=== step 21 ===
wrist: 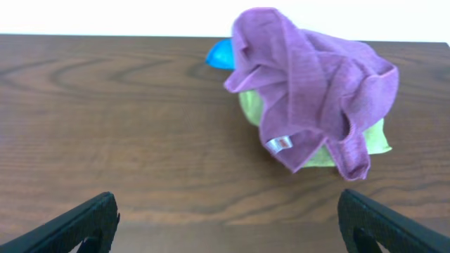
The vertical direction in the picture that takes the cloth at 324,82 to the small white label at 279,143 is down.
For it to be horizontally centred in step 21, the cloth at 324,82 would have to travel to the left.
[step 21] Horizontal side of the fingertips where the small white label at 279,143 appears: right
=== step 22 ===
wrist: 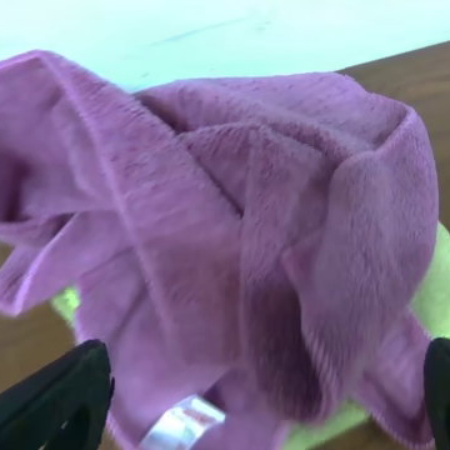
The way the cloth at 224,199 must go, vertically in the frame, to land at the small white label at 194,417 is down.
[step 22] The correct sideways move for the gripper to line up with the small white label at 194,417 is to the left.
